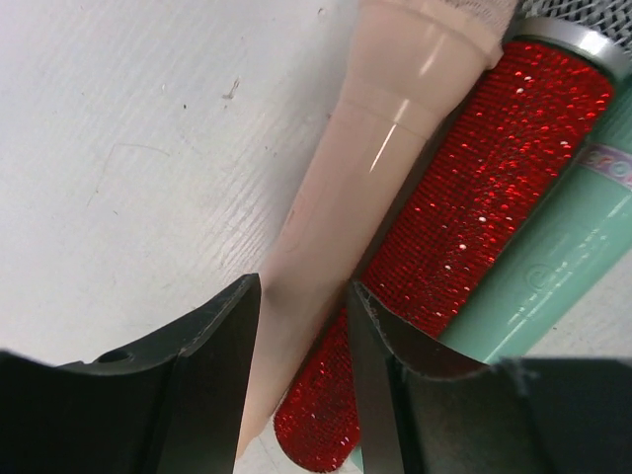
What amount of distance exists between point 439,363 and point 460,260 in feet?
0.24

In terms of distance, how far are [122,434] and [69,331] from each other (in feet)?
0.58

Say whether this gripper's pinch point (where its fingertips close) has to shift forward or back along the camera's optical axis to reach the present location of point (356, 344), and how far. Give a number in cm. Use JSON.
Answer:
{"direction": "back", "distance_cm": 3.4}

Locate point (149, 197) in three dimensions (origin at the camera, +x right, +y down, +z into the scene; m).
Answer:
(-0.075, -0.020, 0.176)

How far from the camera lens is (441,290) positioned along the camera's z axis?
0.455 feet

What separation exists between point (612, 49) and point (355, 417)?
0.15m

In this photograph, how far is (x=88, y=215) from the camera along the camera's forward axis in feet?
0.59

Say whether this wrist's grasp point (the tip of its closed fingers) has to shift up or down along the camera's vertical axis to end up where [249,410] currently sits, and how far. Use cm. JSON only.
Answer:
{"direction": "down", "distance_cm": 5.6}

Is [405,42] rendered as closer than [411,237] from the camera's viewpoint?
Yes

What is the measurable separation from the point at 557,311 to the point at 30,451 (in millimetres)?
160

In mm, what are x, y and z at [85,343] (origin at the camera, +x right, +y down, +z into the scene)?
(-119, 53, 200)

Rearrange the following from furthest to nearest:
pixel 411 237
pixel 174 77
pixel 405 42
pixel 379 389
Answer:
pixel 174 77, pixel 411 237, pixel 405 42, pixel 379 389

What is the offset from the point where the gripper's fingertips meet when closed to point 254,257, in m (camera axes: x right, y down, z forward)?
(-0.023, -0.010, 0.031)

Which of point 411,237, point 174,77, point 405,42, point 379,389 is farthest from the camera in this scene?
point 174,77

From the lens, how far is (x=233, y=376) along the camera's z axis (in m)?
0.11

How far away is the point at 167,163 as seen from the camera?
0.17 meters

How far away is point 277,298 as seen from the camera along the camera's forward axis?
152mm

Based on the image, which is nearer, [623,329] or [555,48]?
[555,48]

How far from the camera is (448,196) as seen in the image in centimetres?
13.2

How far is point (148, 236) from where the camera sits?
18.1 centimetres

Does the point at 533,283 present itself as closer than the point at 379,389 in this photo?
No

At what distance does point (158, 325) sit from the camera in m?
0.20

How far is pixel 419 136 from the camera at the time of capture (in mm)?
125

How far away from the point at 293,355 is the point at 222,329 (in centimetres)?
7.0

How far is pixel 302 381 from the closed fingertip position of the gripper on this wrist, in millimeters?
46

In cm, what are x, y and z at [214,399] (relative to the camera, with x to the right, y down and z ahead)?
(-2.3, 3.7, 9.1)

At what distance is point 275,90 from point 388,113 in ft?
0.19
